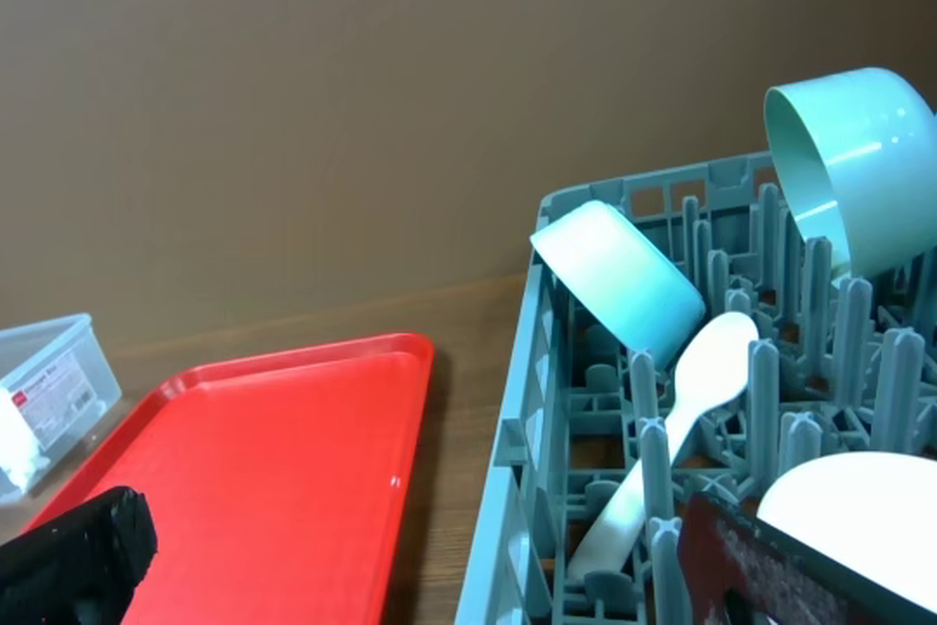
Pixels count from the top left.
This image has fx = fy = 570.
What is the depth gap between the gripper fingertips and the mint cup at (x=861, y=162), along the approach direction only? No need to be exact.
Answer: The mint cup at (x=861, y=162): 0.19 meters.
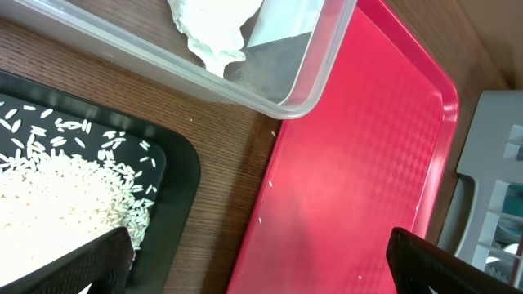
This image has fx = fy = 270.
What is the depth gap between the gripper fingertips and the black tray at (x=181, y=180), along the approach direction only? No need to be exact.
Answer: The black tray at (x=181, y=180): 0.07 meters.
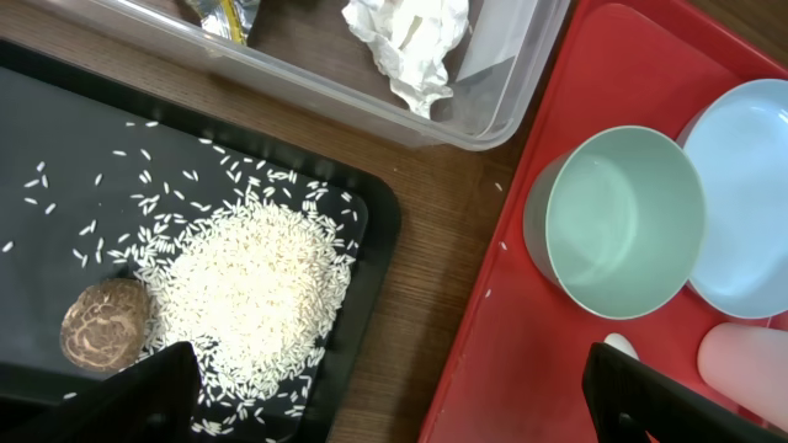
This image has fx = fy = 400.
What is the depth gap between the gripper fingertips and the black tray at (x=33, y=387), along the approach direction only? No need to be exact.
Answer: The black tray at (x=33, y=387): 0.08 meters.
